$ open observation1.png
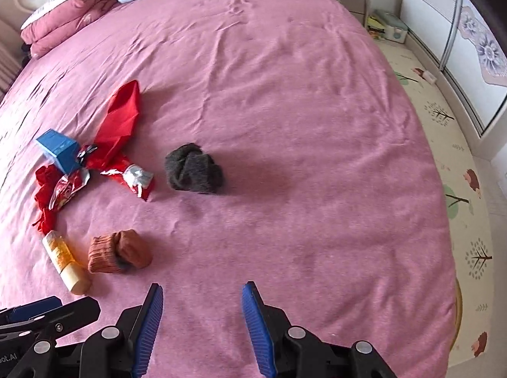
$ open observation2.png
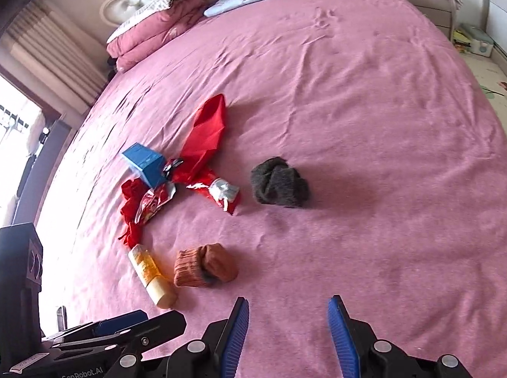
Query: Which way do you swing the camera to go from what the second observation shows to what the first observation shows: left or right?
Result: Right.
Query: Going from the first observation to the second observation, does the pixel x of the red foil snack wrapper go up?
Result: Yes.
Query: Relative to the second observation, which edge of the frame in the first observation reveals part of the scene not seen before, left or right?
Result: Right.
